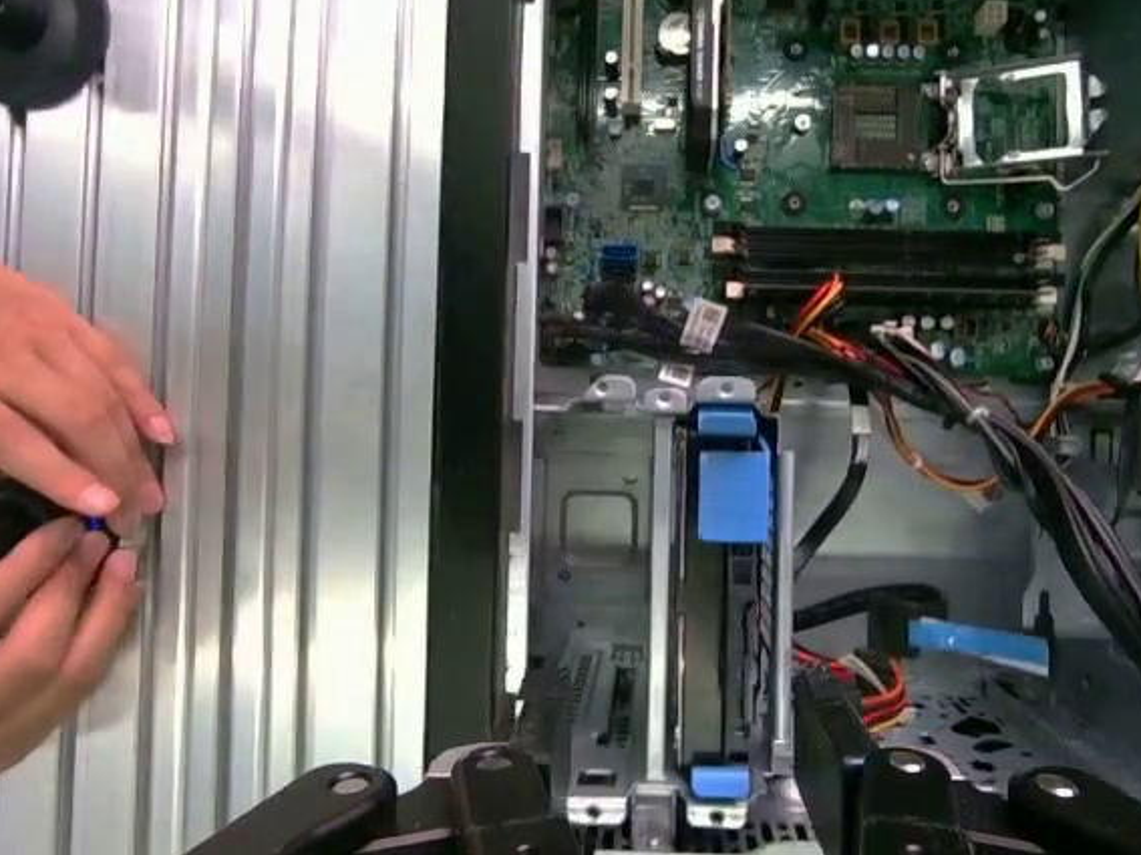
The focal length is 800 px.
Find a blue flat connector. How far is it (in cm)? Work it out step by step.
Position in the image: (981, 644)
Edges: (906, 632), (1049, 656)
Size in pixels = sqrt((1049 - 906)^2 + (656 - 632)^2) = 145 px
Physical size ≈ 3.3 cm
Depth = focal length * physical size / size in pixels = 800 * 3.3 / 145 = 18.2 cm
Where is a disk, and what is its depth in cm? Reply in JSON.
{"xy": [727, 497], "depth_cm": 23.4}
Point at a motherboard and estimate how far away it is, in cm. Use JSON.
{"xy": [840, 15], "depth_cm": 38.0}
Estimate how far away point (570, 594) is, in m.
0.385
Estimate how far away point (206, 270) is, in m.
0.401
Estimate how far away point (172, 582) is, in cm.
39.5
